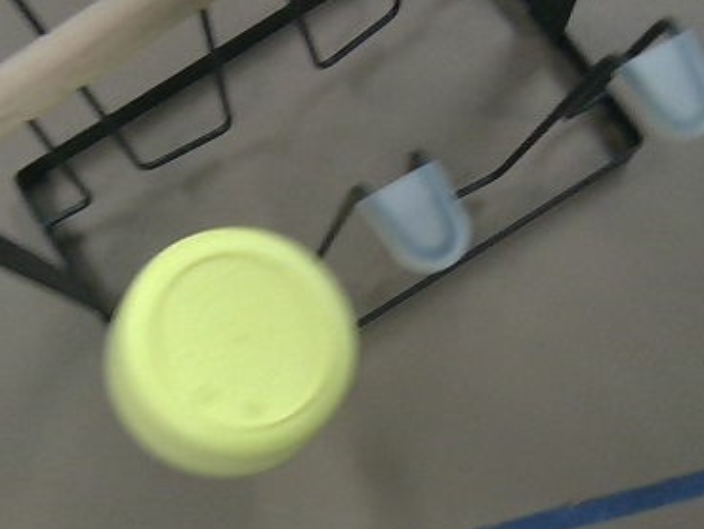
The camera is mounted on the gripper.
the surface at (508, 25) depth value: 395 millimeters
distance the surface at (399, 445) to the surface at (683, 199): 154 millimeters
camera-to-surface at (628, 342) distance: 369 millimeters
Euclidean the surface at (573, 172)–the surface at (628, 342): 73 millimeters
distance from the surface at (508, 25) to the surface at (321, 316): 224 millimeters
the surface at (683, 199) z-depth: 380 millimeters
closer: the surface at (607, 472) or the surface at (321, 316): the surface at (321, 316)
